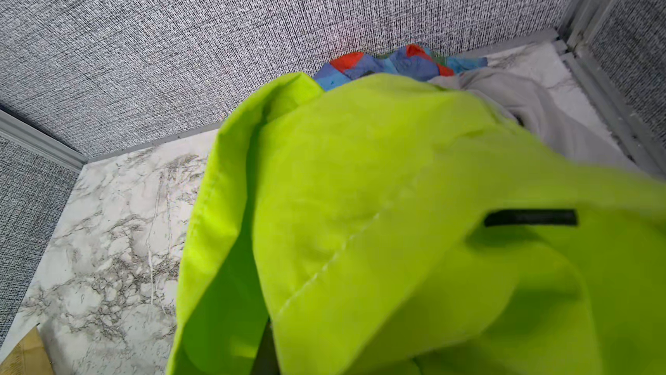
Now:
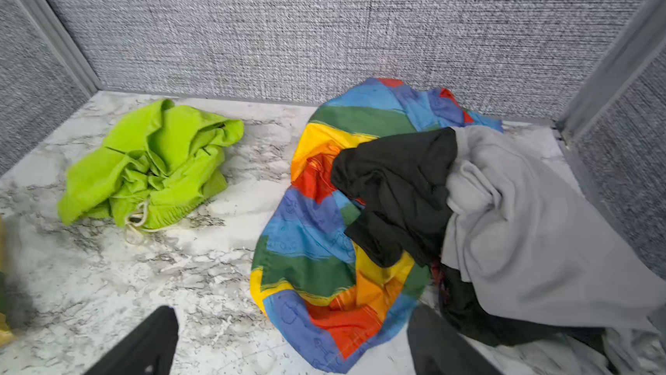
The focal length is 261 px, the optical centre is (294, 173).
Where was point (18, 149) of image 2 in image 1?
[37, 249]
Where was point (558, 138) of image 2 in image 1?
[564, 51]
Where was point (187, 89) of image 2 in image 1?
[158, 133]
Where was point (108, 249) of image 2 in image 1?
[129, 333]
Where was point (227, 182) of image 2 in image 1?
hidden
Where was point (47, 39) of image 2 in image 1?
[17, 139]
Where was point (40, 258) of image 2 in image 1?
[79, 357]
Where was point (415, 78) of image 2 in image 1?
[376, 41]
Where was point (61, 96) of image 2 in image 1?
[53, 184]
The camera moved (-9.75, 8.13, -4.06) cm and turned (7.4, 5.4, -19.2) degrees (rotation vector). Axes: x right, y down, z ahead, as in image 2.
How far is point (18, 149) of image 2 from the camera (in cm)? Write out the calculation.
In image 1: (37, 249)
Lens distortion: small
Without the rotation = (37, 249) rotated by (-7.4, -5.4, 19.2) degrees = (-43, 189)
Parallax in x = -43 - 18 = -61 px
Pixels from centre = -43 - 294 = -337 px
Depth = (focal length · move right - pixels from centre · move ahead) / parallax = (261 · (-9.75) - (-337) · (-4.06)) / (-61) = (-2544.75 - 1368.22) / (-61) = -3912.97 / (-61) = 64.1 cm
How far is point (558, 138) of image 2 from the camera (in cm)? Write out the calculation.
In image 1: (564, 51)
Lens distortion: small, but non-square pixels can throw off triangulation
Estimated depth ≈ 50.6 cm
